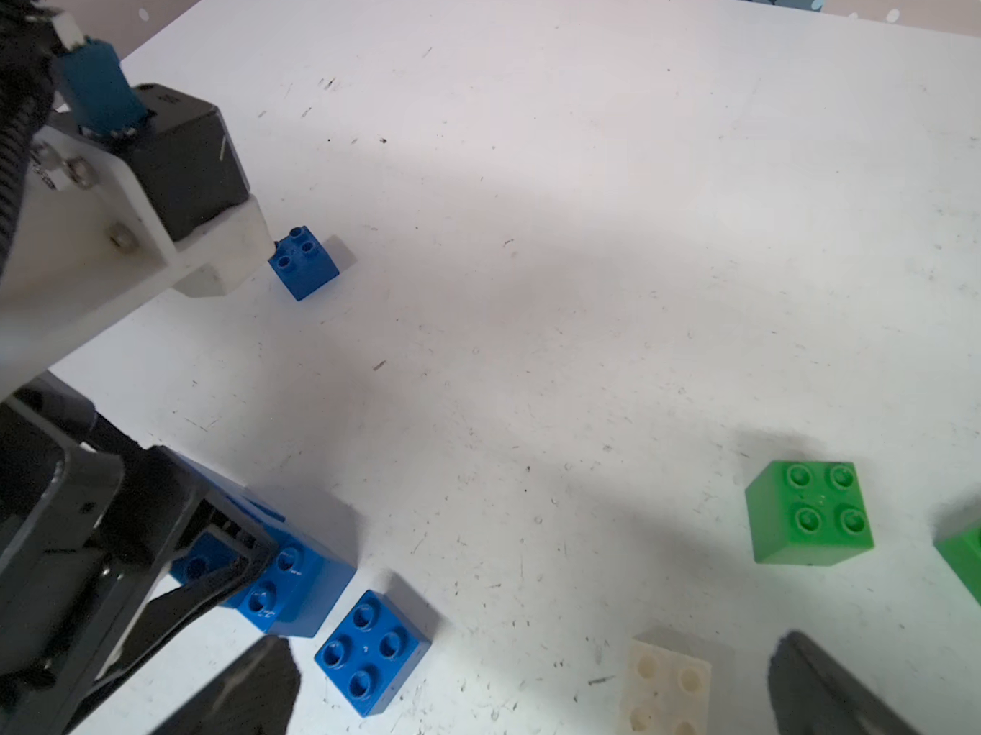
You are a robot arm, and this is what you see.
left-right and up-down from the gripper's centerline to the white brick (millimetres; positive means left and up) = -49, -88
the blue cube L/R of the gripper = left
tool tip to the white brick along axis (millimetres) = 51
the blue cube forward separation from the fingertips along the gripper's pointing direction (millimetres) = 67
